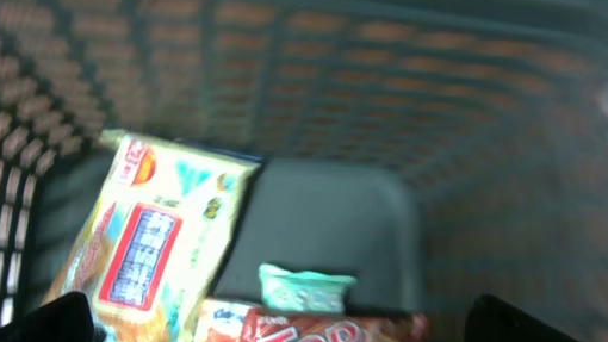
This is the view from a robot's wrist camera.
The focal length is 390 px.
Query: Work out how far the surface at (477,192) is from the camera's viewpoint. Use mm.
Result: 326mm
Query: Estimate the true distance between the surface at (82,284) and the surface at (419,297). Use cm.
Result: 30.1cm
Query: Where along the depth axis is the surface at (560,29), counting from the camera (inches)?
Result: 8.1in
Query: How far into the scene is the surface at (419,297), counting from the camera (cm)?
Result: 38.3cm
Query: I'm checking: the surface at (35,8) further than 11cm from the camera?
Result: Yes
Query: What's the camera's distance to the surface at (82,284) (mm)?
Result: 282mm
